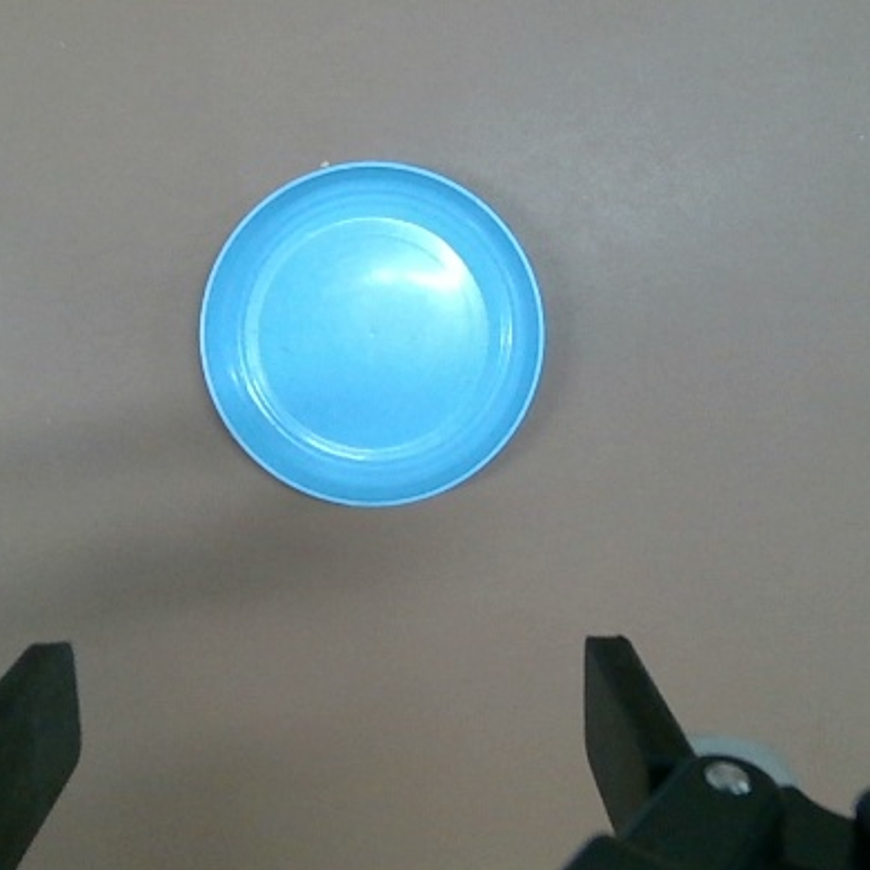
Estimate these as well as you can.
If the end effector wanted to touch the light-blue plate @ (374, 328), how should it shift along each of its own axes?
right 0.6 cm, up 2.8 cm, forward 34.8 cm
